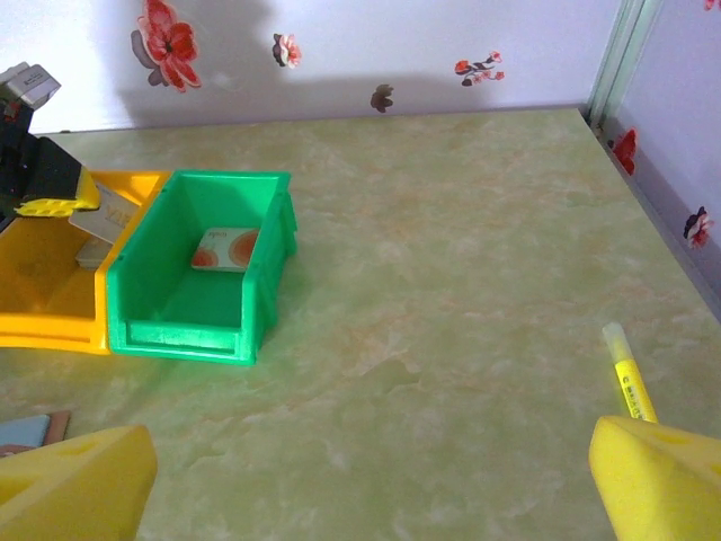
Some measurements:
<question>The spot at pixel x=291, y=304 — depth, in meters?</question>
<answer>0.414 meters</answer>
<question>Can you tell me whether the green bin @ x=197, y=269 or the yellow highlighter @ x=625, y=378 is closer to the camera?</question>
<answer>the yellow highlighter</answer>
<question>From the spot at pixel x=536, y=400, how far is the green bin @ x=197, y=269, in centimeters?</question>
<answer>33.4 centimeters</answer>
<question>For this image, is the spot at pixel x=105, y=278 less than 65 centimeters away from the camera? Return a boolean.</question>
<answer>true</answer>
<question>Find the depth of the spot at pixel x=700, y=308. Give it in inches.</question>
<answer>15.3 inches</answer>
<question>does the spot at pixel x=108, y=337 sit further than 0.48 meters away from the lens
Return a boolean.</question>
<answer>false</answer>
